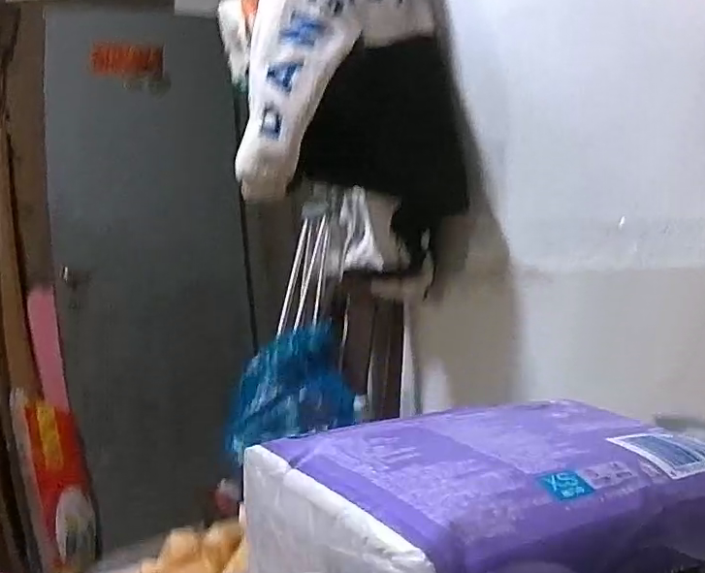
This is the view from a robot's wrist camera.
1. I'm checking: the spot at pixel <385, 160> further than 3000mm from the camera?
no
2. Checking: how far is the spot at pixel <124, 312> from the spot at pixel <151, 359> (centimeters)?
approx 20.0cm
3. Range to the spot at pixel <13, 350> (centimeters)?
Close to 235.4cm.
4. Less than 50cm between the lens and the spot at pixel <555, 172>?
no
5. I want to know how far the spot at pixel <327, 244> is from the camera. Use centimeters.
188.0cm from the camera.
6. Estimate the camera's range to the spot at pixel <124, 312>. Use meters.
Around 2.545m.
